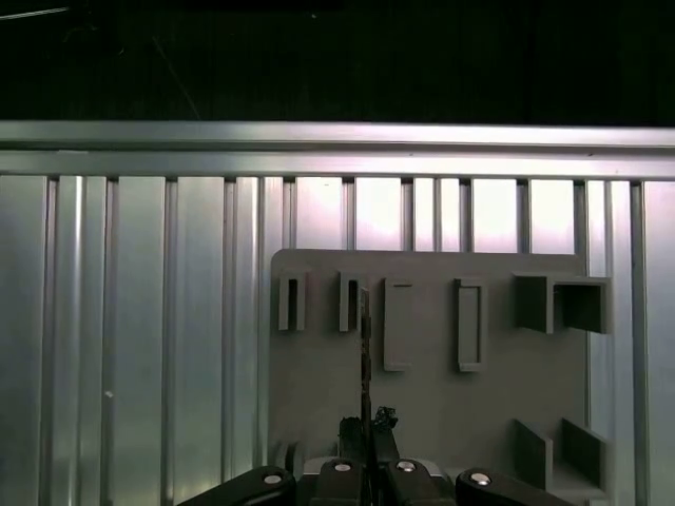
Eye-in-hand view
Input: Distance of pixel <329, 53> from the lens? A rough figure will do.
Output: About 108 centimetres.
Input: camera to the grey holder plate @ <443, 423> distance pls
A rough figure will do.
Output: Around 27 centimetres.
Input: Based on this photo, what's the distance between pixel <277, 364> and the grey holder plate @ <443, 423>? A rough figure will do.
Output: That's roughly 11 centimetres.
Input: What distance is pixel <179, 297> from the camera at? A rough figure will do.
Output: Looks like 28 centimetres.
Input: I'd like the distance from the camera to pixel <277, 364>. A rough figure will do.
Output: Pixel <277, 364> sits about 27 centimetres away.
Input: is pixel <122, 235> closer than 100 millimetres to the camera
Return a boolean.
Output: False
